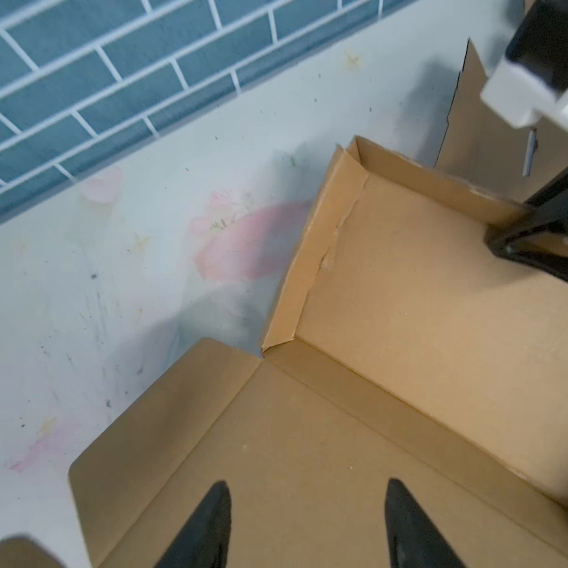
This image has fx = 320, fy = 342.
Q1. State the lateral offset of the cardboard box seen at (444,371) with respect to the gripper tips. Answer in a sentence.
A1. Seen from the wrist camera, the cardboard box seen at (444,371) is offset from the fingertips by 121 mm right.

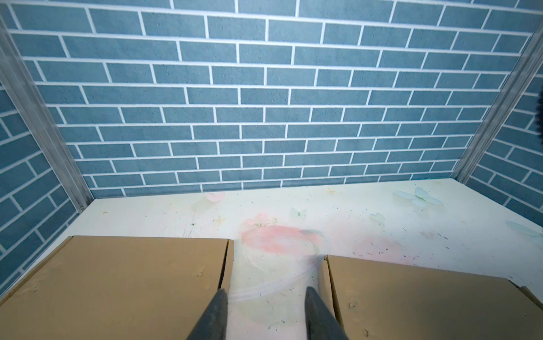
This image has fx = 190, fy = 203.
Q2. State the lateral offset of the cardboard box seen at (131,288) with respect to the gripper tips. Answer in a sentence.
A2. Seen from the wrist camera, the cardboard box seen at (131,288) is offset from the fingertips by 181 mm left.

